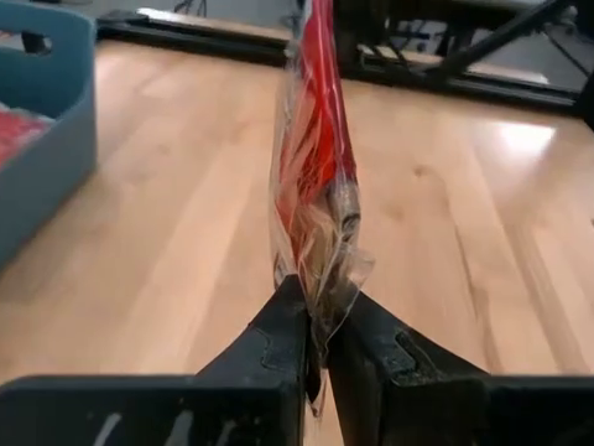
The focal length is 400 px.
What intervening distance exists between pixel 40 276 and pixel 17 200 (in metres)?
0.056

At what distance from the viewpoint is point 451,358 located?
0.063 metres

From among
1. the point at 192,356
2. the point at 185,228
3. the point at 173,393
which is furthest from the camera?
the point at 185,228

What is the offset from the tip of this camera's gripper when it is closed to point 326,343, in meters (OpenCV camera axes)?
(0.002, 0.005, -0.025)

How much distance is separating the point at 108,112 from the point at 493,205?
42.9 cm

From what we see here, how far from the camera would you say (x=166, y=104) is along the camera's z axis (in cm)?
47.9

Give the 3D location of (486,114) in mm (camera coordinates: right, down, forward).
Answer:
(266, -152, 576)

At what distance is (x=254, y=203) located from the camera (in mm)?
363

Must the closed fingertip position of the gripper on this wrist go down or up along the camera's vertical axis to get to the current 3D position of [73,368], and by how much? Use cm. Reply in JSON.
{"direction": "down", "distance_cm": 6.6}

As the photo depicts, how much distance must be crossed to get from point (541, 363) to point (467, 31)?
82.8 cm

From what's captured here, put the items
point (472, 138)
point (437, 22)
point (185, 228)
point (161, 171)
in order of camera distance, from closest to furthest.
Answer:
point (185, 228), point (161, 171), point (472, 138), point (437, 22)

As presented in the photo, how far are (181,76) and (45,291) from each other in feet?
1.230

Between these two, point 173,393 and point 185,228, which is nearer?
point 173,393

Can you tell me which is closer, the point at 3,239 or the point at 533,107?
the point at 3,239

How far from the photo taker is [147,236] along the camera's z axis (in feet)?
1.033

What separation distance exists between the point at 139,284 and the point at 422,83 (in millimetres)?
501

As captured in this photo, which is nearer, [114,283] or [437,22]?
[114,283]

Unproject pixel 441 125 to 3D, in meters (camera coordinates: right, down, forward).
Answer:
(0.186, -0.126, 0.530)

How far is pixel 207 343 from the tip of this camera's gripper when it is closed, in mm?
167

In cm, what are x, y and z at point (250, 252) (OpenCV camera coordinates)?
(-3.7, 2.3, 31.7)

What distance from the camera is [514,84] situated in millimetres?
628

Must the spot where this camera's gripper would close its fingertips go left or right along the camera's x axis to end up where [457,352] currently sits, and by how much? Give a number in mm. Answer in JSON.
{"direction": "right", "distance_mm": 104}

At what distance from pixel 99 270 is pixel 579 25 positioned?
67.0 centimetres

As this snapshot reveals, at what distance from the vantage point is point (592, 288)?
341mm

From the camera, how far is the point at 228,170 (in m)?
0.395

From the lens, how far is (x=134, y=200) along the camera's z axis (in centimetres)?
34.4

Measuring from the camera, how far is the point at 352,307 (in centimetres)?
8.2
